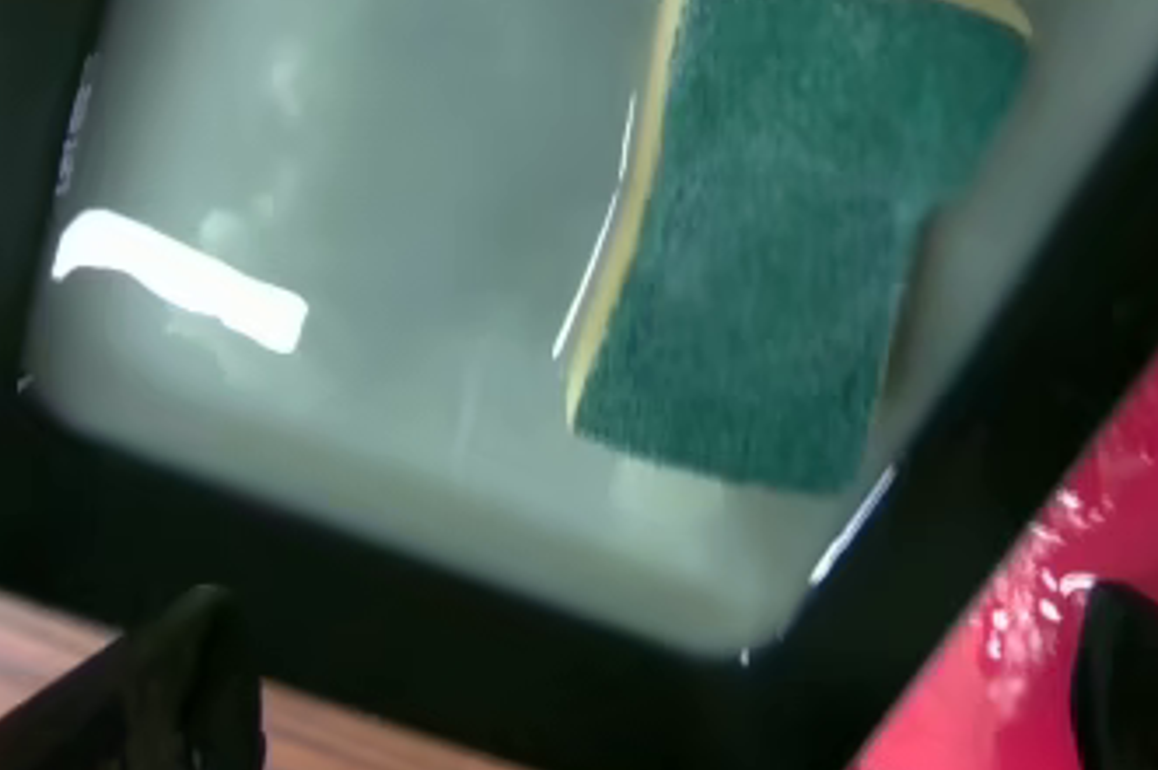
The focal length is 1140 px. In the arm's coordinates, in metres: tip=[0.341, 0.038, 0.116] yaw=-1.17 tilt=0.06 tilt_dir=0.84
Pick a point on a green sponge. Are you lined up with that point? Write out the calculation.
Green sponge: pixel (792, 211)
Going straight down, the gripper lands at: (675, 220)
Error right in the image ~ 0.019 m
Error up in the image ~ 0.003 m
Image right, in the arm's axes = (cos(yaw), sin(yaw)) = (cos(-1.17), sin(-1.17)) = (0.390, -0.921)
Image up, in the arm's axes = (-sin(yaw), cos(yaw)) = (0.921, 0.390)
Move = error right * image right + error up * image up = 0.019 * (0.390, -0.921) + 0.003 * (0.921, 0.390) = (0.010, -0.016) m
Target = tip + move = (0.341, 0.038) + (0.010, -0.016) = (0.351, 0.022) m
Length of the move = sqrt(0.010**2 + (-0.016)**2) = 0.019 m
Lined up (within 0.02 m)? 0.019 < 0.02, so yes
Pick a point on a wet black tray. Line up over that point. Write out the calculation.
Wet black tray: pixel (5, 243)
Going straight down, the gripper lands at: (675, 220)
Error right in the image ~ -0.120 m
Error up in the image ~ -0.011 m
Image right, in the arm's axes = (cos(yaw), sin(yaw)) = (cos(-1.17), sin(-1.17)) = (0.390, -0.921)
Image up, in the arm's axes = (-sin(yaw), cos(yaw)) = (0.921, 0.390)
Move = error right * image right + error up * image up = -0.120 * (0.390, -0.921) + (-0.011) * (0.921, 0.390) = (-0.057, 0.106) m
Target = tip + move = (0.341, 0.038) + (-0.057, 0.106) = (0.284, 0.144) m
Length of the move = sqrt((-0.057)**2 + 0.106**2) = 0.120 m
Lined up before the move (within 0.02 m)? 0.120 >= 0.02, so no
